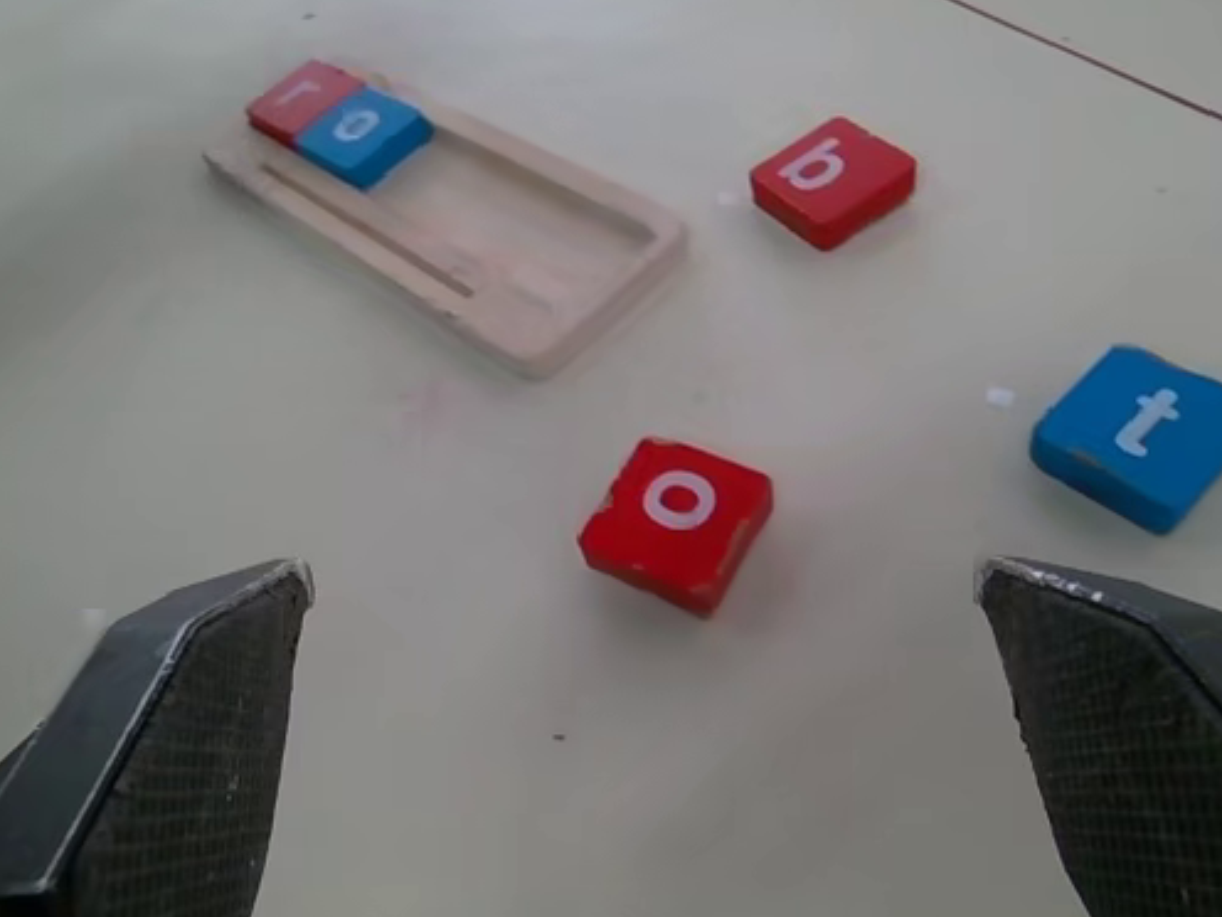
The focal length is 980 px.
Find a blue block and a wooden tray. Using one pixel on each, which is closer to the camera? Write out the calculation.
Blue block: pixel (1146, 432), depth ≈ 17.6 cm
Wooden tray: pixel (521, 247), depth ≈ 25.4 cm
Compare the depths: 17.6 < 25.4
Closer to the camera: blue block
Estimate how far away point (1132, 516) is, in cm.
17.6
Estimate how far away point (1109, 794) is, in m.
0.079
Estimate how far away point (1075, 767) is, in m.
0.084
